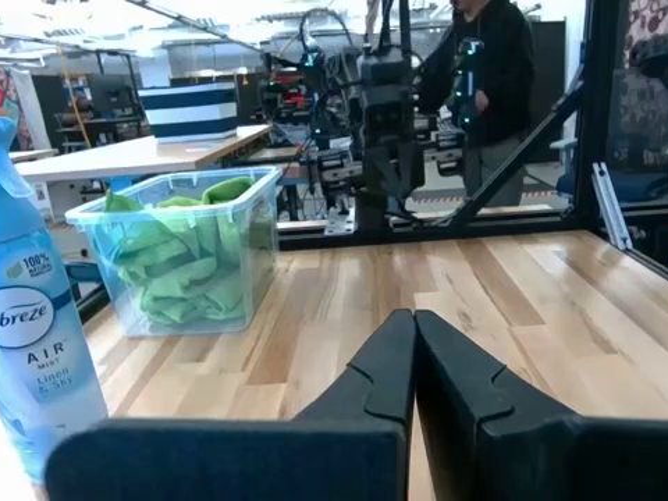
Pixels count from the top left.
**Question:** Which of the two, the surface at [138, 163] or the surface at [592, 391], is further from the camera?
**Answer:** The surface at [138, 163].

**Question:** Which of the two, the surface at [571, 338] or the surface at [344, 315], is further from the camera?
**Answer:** The surface at [344, 315].

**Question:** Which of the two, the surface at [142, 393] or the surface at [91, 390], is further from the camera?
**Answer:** The surface at [142, 393].

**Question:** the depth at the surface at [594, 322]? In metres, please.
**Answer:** Roughly 0.45m.

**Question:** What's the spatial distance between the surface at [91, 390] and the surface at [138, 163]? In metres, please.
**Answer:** Roughly 1.35m.

